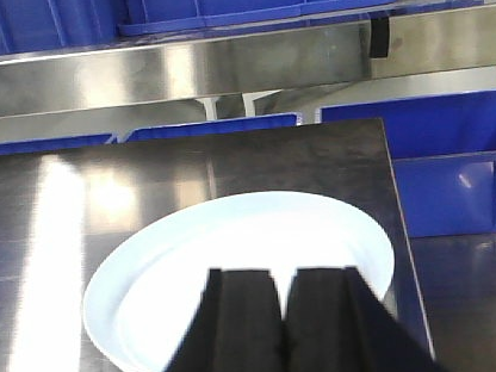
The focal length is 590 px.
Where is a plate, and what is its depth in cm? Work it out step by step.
Location: (142, 298)
Opposite edges: (86, 327), (373, 219)
Apparent size = sqrt((373 - 86)^2 + (327 - 219)^2) = 307 px
Real size ≈ 18.3 cm
Distance = focal length * real size / apparent size = 590 * 18.3 / 307 = 35.2 cm
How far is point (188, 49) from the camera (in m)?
0.569
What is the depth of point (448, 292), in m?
1.006
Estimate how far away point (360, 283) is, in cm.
10.6
